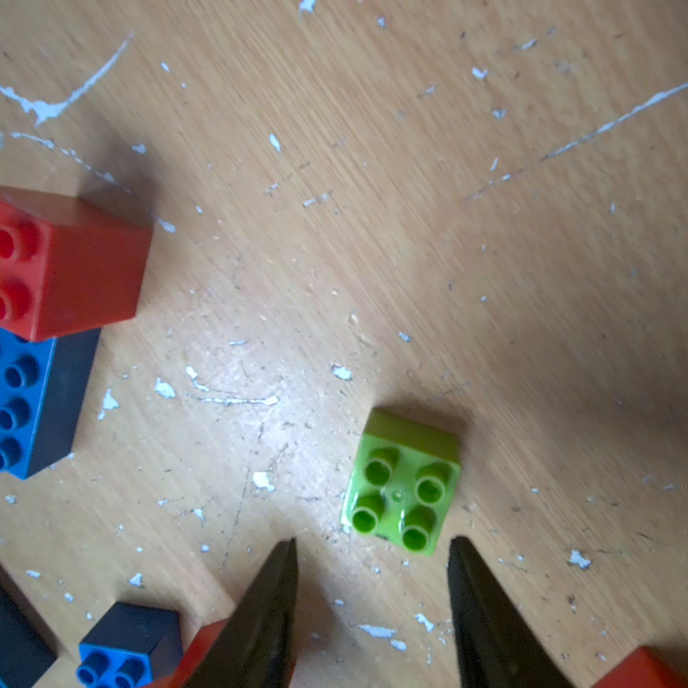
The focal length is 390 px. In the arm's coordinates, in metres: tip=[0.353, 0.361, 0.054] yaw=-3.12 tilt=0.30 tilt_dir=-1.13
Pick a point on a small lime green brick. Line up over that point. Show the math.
Small lime green brick: at (399, 482)
Going straight down, the gripper lands at: (374, 505)
Gap right in the image ≈ 0.007 m
Gap up in the image ≈ 0.006 m
Image right, in the arm's axes = (cos(yaw), sin(yaw)) = (cos(-3.12), sin(-3.12)) = (-1.000, -0.022)
Image up, in the arm's axes = (-sin(yaw), cos(yaw)) = (0.022, -1.000)
Move = gap right × image right + gap up × image up = 0.007 × (-1.000, -0.022) + 0.006 × (0.022, -1.000) = (-0.007, -0.006) m
Goal = tip + move = (0.353, 0.361) + (-0.007, -0.006) = (0.346, 0.355) m
Length of the move = √((-0.007)² + (-0.006)²) = 0.009 m
Lined up already (within 0.02 m)? 0.009 < 0.02, so yes
